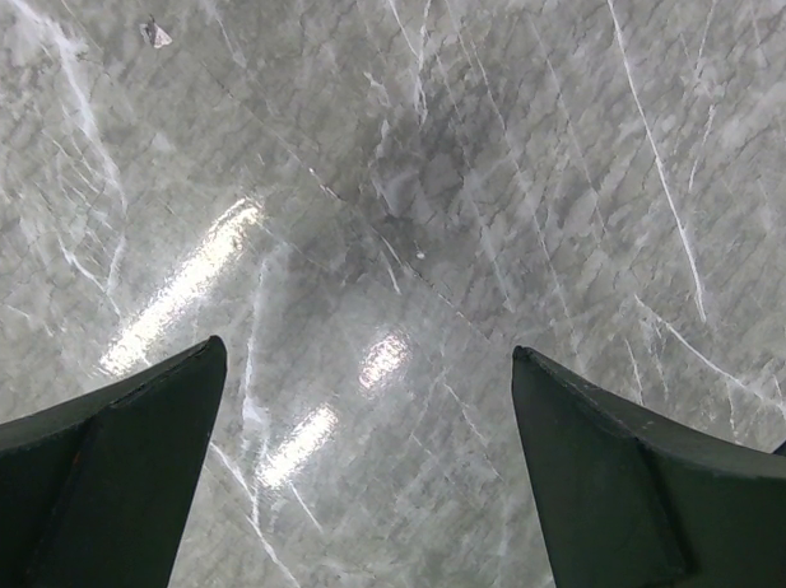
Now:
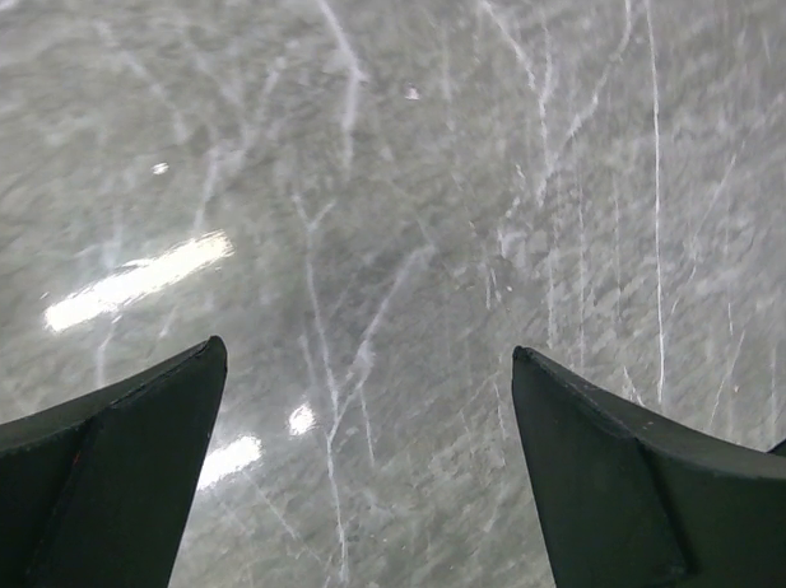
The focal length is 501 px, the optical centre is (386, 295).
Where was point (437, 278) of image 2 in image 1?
[310, 282]
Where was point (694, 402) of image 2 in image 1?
[761, 302]
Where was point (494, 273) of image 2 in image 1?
[391, 243]
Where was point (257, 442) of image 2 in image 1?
hidden
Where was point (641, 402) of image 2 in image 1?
[675, 332]
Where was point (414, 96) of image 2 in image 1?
[167, 40]
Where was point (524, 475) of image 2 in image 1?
[525, 477]
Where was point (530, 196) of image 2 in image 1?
[404, 112]
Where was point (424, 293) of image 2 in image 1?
[301, 309]
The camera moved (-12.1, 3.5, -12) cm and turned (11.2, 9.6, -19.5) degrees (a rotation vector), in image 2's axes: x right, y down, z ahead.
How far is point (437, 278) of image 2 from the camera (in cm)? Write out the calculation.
In image 1: (310, 282)
Lens distortion: small
Corrected for the turn = (310, 282) rotated by (-11.2, -9.6, 19.5) degrees = (214, 340)
Parallax in x = 214 − 437 = -223 px
Pixels from centre = 214 − 386 = -172 px
Depth = (focal length × move right − pixels from centre × move ahead) ÷ parallax = (501 × (-12.1) − (-172) × (-12)) ÷ (-223) = (-6062.1 − 2064) ÷ (-223) = -8126.1 ÷ (-223) = 36.4 cm
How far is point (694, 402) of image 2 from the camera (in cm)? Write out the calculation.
In image 1: (761, 302)
Lens distortion: small
Corrected for the turn = (761, 302) rotated by (-11.2, -9.6, 19.5) degrees = (620, 500)
Parallax in y = 500 − 402 = 98 px
Pixels from centre = 500 − 295 = 205 px
Depth = (focal length × move down − pixels from centre × move ahead) ÷ parallax = (501 × 3.5 − 205 × (-12)) ÷ 98 = (1753.5 − (-2460)) ÷ 98 = 4213.5 ÷ 98 = 43.0 cm
